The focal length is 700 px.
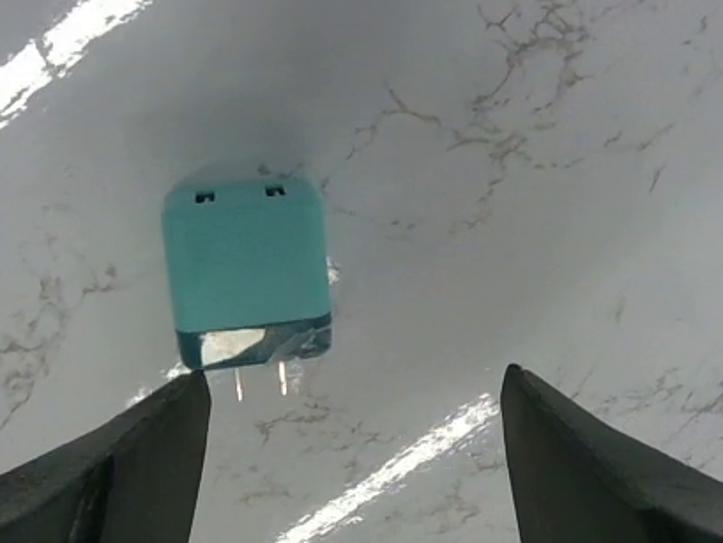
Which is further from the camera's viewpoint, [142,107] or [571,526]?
[142,107]

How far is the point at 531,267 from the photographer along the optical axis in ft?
0.729

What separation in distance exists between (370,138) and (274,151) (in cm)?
2.7

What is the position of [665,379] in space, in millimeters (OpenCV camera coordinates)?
(112, 40, 252)

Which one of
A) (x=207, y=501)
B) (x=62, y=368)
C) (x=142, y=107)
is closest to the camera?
(x=142, y=107)

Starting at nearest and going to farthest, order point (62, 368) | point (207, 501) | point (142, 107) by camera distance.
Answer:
1. point (142, 107)
2. point (62, 368)
3. point (207, 501)

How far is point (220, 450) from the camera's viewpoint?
22.5cm

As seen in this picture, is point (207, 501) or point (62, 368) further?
point (207, 501)

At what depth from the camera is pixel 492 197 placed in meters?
0.210

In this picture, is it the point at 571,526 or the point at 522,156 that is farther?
the point at 522,156

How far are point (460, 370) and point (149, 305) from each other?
0.337ft

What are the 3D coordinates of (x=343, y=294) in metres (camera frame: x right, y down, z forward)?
(-0.005, 0.007, 0.212)

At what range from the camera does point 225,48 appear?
0.587ft

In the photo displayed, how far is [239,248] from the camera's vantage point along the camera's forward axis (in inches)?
6.85

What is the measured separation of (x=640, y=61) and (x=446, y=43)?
6.0 centimetres

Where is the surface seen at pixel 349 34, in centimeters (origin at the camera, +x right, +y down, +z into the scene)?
(-0.3, -6.2, 18.4)

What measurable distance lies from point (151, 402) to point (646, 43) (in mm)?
169

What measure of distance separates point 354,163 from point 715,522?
0.477ft

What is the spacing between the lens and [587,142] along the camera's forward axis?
210 millimetres

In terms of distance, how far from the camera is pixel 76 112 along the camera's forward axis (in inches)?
6.98

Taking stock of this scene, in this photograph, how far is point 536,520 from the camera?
0.117 m

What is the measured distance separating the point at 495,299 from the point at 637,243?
0.050m

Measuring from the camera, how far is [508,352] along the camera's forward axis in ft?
0.765
